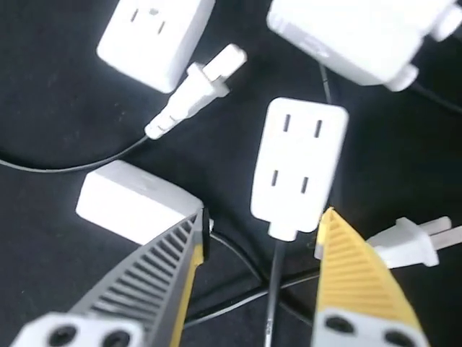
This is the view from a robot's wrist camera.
How wide do my fingers need to spread to hold the two-socket outlet located at (299,166)?
3.0 cm wide.

The two-socket outlet located at (299,166) — depth?
12.6 cm.

How far is the plug located at (195,90) to the two-socket outlet located at (299,166)?
I get 5.1 cm.

Camera-to-plug located at (195,90) range?
13.2 cm from the camera.

